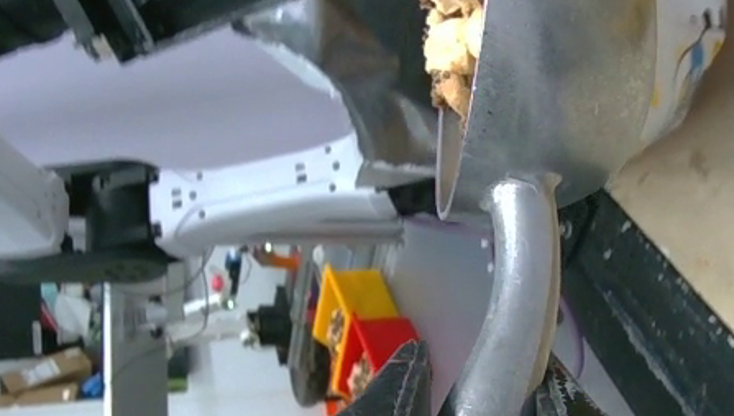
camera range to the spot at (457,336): 81.5 cm
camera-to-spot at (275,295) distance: 189.5 cm
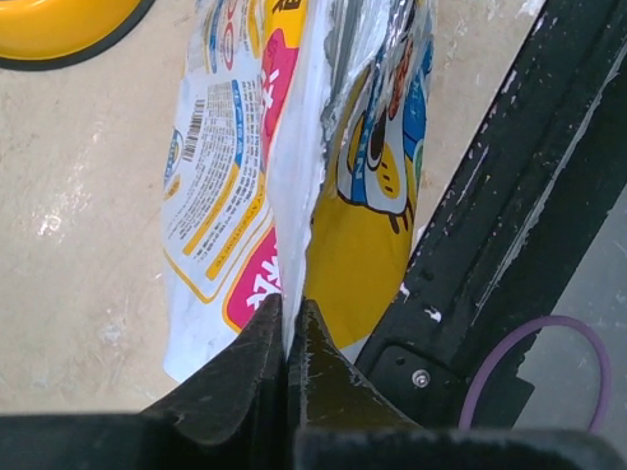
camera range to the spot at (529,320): 40.2 cm
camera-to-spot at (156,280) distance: 41.5 cm
